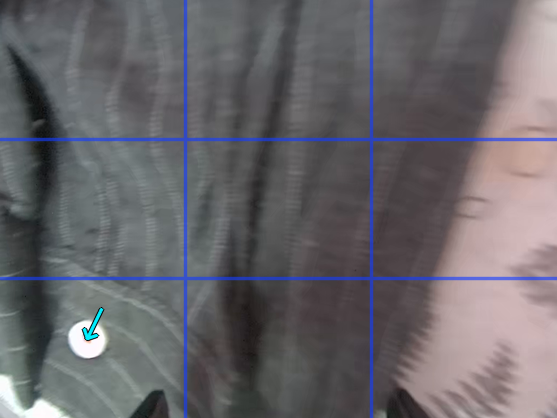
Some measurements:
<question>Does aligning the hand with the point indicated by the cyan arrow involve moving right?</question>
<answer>no</answer>
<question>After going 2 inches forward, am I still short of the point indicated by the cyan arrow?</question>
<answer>no</answer>
